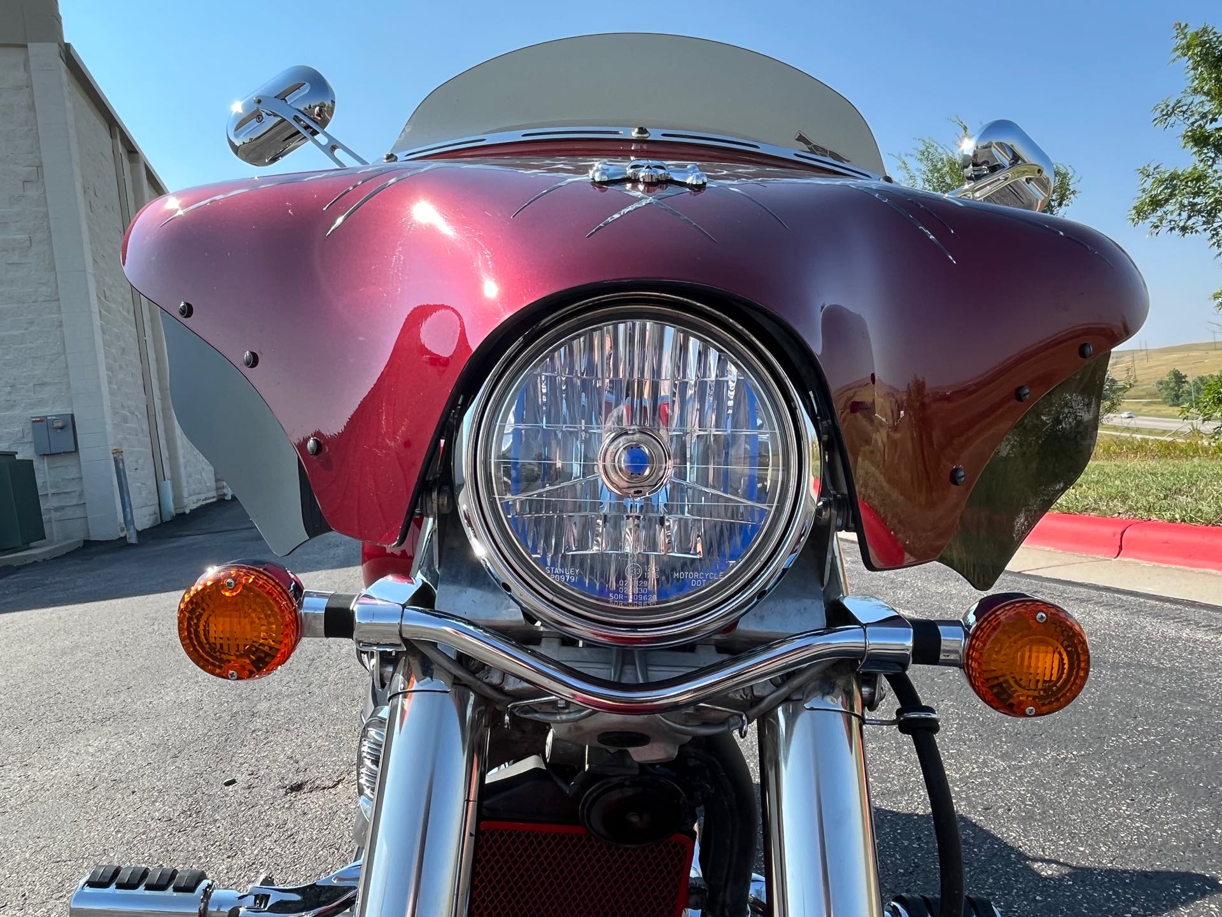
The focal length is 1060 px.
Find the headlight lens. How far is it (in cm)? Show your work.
Location: (637, 466)
Opposite edges: (478, 495), (800, 434)
Size in the image = √((800 - 478)² + (495 - 434)²) = 328 px
True size ≈ 17.9 cm
Depth = focal length · true size / size in the image = 1060 · 17.9 / 328 = 57.8 cm
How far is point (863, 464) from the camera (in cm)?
59.0
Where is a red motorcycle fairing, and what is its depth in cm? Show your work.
Location: (550, 230)
Opposite edges: (132, 281), (1137, 325)
Size in the image = √((1137 - 132)² + (325 - 281)²) = 1006 px
True size ≈ 58.7 cm
Depth = focal length · true size / size in the image = 1060 · 58.7 / 1006 = 61.9 cm
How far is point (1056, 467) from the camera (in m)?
0.765
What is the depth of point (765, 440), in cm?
58.3
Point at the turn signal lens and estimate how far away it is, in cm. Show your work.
Location: (1025, 656)
Opposite edges: (970, 614), (1078, 693)
Size in the image = √((1078 - 970)² + (693 - 614)²) = 134 px
True size ≈ 7.5 cm
Depth = focal length · true size / size in the image = 1060 · 7.5 / 134 = 59.3 cm
